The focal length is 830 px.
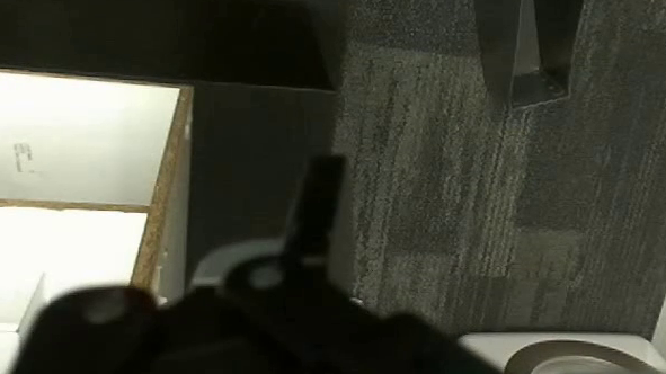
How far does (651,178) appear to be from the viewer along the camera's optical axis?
174.6 cm

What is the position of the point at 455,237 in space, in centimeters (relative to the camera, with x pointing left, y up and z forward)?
(-26.5, -10.8, 176.2)

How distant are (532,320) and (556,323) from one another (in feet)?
0.196

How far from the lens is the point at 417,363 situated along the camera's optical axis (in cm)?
9.0

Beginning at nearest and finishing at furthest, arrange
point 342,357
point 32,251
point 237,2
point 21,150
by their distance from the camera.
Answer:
1. point 342,357
2. point 32,251
3. point 21,150
4. point 237,2

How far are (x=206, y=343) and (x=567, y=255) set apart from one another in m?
1.777

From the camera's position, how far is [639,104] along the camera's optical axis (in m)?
1.683

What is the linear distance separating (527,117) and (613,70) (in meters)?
0.205

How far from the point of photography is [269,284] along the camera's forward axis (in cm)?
11.1

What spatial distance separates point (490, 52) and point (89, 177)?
887mm

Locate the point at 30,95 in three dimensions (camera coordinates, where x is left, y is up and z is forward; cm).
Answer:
(31.6, 9.8, 93.2)

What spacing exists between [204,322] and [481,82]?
157.1 cm

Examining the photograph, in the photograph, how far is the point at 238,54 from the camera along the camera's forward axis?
3.617ft

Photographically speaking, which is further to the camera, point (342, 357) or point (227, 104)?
point (227, 104)

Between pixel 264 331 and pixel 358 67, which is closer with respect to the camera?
pixel 264 331

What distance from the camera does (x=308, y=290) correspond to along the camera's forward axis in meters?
0.109

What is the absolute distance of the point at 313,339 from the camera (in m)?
0.098

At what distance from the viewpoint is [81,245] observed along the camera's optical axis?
59.3 centimetres

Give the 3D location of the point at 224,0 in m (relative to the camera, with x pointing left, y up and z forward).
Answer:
(0.185, 0.327, 1.482)

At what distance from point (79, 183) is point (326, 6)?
72.9 cm

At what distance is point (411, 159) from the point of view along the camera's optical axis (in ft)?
5.537

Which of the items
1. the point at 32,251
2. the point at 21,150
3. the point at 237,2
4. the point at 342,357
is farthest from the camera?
the point at 237,2

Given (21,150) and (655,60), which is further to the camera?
(655,60)
